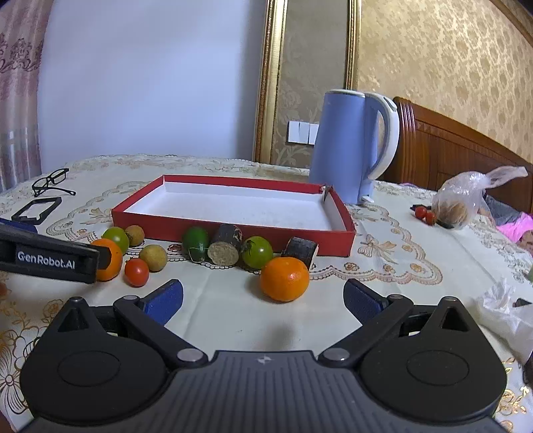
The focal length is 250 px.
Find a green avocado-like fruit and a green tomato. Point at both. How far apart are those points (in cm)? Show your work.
Green avocado-like fruit: pixel (195, 242), depth ~ 26.1 cm
Green tomato: pixel (256, 252), depth ~ 24.8 cm
Difference across the image ~ 6.7 cm
Depth difference = 26.1 - 24.8 = 1.3 cm
Straight-line distance = sqrt(difference across the image**2 + depth difference**2) = sqrt(6.7**2 + 1.3**2) = 6.8 cm
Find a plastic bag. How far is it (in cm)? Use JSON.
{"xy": [463, 199], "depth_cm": 36.7}
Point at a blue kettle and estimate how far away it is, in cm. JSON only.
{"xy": [358, 143], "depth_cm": 44.2}
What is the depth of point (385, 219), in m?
0.42
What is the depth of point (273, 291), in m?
0.21
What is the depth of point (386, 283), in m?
0.25
